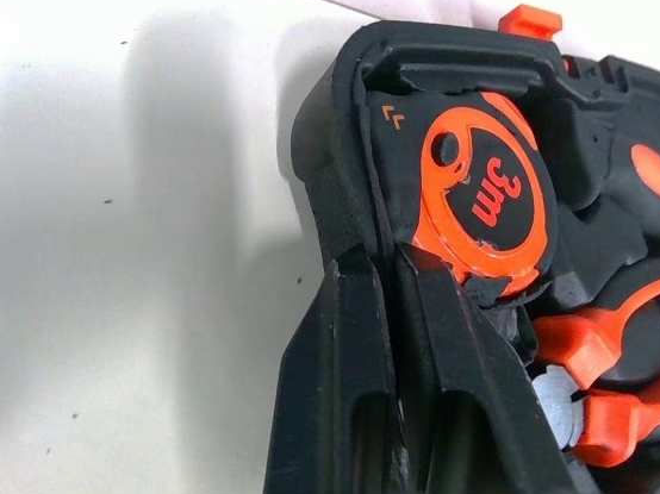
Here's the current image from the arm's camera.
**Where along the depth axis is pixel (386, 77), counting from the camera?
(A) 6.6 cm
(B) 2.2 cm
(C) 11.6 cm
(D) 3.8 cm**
(C) 11.6 cm

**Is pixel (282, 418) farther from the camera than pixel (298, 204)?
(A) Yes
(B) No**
(B) No

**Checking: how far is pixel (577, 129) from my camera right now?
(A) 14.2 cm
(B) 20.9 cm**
(A) 14.2 cm

